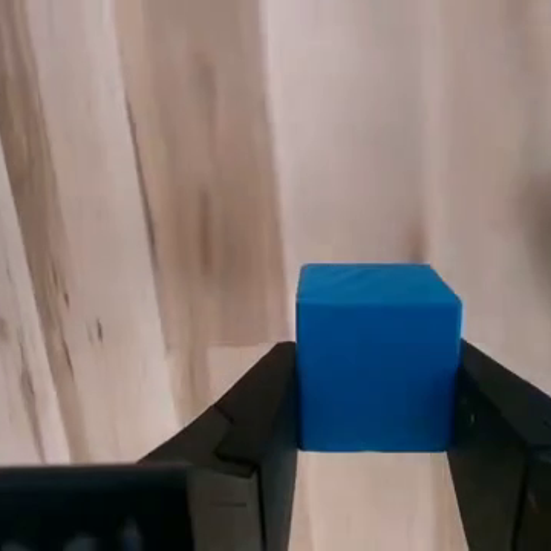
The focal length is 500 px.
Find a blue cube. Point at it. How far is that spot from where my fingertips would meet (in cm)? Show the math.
Where the fingertips would meet: pixel (366, 361), depth ≈ 10.9 cm
Blue cube: pixel (377, 308), depth ≈ 8.8 cm
Forward = object depth − fingertip depth = 8.8 − 10.9 = -2.1 cm
Right of the fingertips ≈ 0.0 cm
Down from the fingertips ≈ -1.3 cm
Straight-line distance = √(forward² + right² + down²) = √((-2.1)² + 0.0² + (-1.3)²) = 2.5 cm
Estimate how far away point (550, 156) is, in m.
0.141
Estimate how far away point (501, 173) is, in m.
0.144
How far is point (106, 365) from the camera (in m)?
0.174
